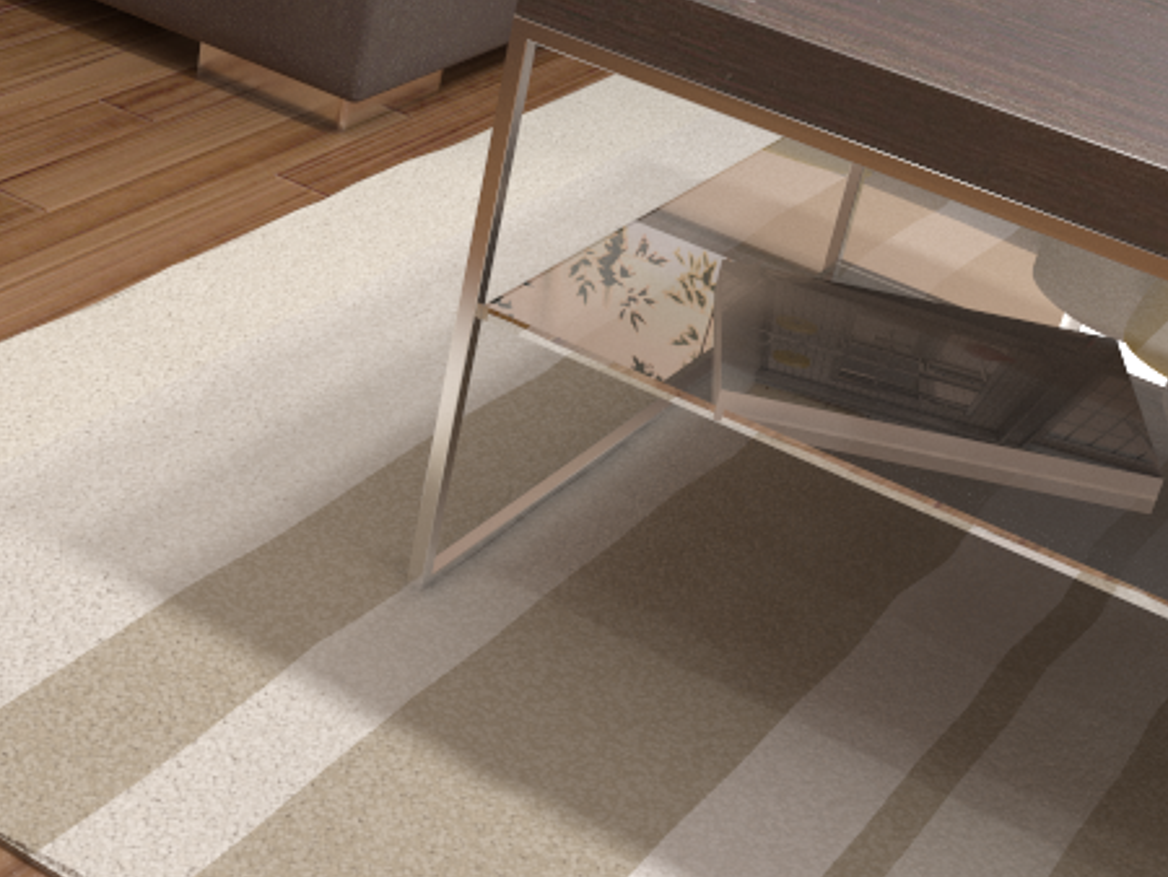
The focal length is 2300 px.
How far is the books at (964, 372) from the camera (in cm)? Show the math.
Endpoints: (716, 338), (1148, 431)
Real size ≈ 34.6 cm
Apparent size = √((1148 - 716)² + (431 - 338)²) = 442 px
Distance from the camera = focal length · real size / apparent size = 2300 · 34.6 / 442 = 180.0 cm
